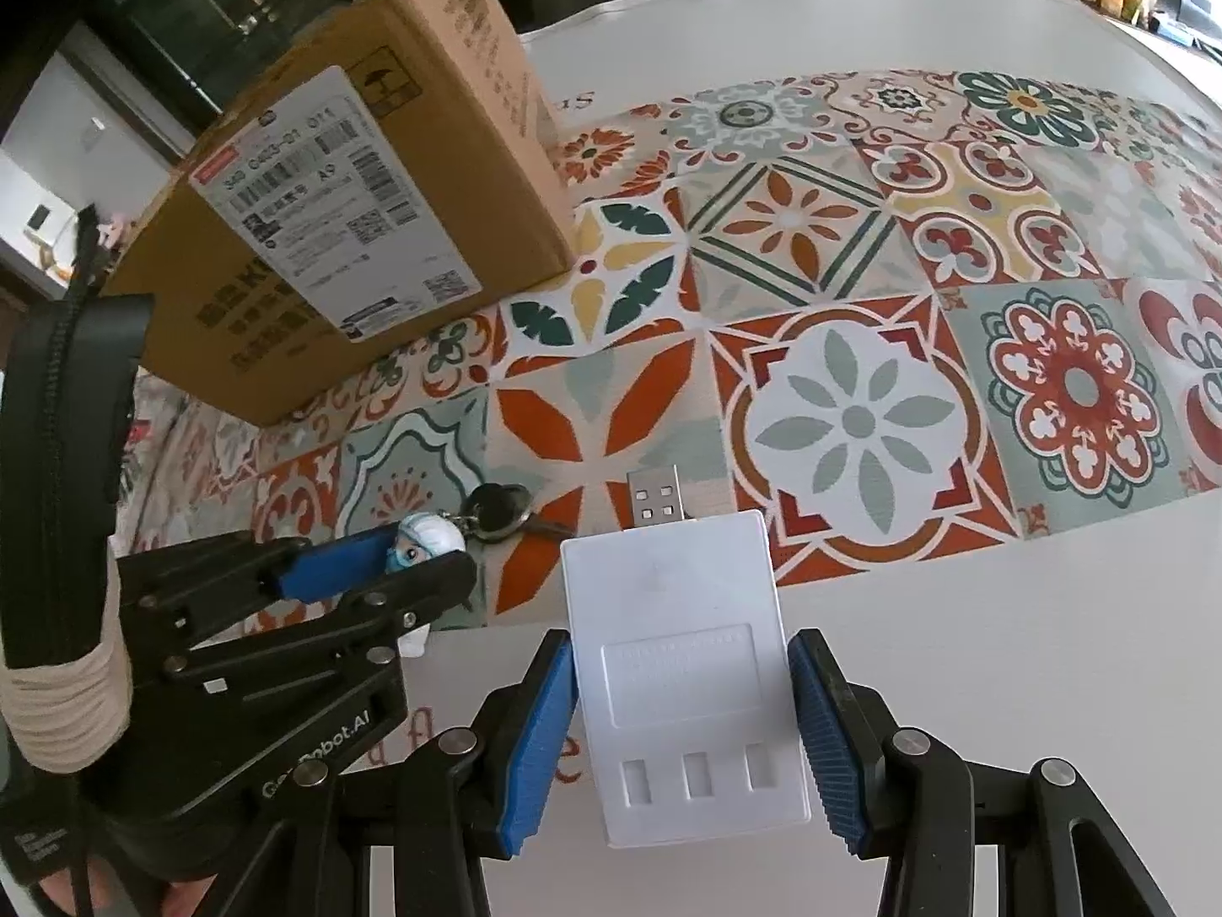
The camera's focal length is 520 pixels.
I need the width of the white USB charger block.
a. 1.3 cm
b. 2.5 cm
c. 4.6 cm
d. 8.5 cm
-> c
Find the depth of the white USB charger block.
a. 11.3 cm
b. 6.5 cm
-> a
